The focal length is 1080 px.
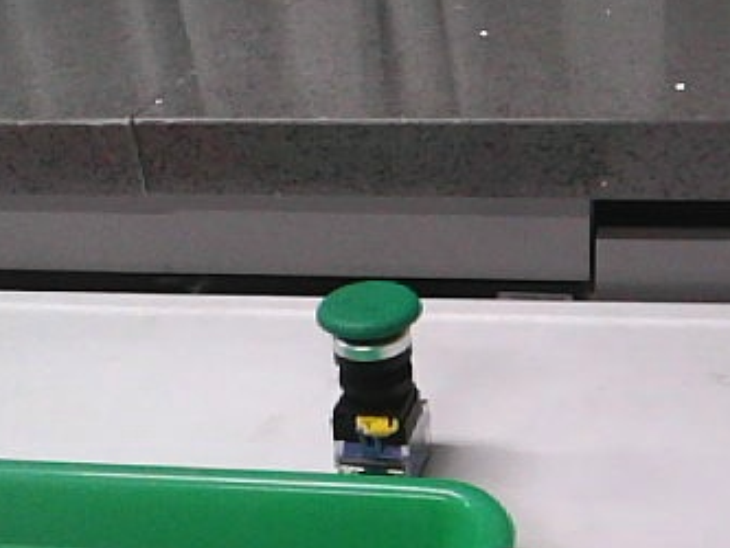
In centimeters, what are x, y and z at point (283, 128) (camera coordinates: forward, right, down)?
(53.0, -3.8, -6.9)

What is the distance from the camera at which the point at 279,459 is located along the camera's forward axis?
446 millimetres

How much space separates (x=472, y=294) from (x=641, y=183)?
4.44 inches

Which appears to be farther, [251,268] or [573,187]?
[251,268]

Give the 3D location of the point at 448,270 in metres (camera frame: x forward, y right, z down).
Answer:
(0.564, 0.044, -0.002)

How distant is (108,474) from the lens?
15.76 inches

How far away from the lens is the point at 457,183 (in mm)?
521

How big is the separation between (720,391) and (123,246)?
1.058 ft

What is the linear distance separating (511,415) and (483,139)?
13.4 centimetres

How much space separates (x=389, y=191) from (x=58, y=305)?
0.641ft

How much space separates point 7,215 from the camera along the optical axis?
0.60 metres

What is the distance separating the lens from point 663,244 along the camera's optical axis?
0.53 meters

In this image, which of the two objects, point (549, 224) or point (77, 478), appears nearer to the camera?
point (77, 478)

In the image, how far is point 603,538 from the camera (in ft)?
1.24

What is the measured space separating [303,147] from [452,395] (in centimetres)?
14.5

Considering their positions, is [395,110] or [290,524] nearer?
[290,524]

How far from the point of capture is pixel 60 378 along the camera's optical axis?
0.53 metres

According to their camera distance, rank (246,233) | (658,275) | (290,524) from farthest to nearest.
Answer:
(246,233)
(658,275)
(290,524)

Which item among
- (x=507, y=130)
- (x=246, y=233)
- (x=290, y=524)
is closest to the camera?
(x=290, y=524)

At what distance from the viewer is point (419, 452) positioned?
0.42 m

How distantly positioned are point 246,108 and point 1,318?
172mm

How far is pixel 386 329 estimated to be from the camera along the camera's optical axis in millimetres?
383

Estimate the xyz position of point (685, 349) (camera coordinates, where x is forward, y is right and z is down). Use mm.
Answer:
(490, 149, 35)
